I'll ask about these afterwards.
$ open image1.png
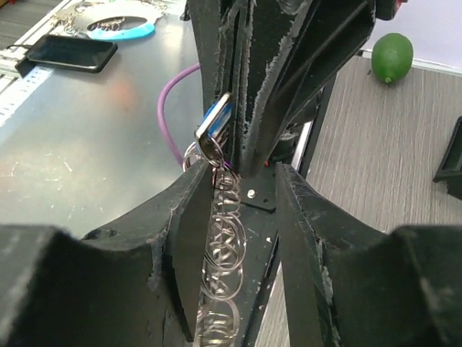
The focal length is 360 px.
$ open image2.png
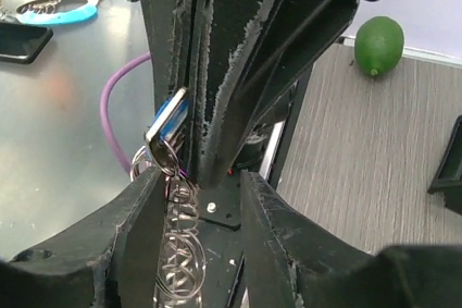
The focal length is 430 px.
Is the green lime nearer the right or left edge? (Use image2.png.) right
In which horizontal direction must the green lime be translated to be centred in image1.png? left
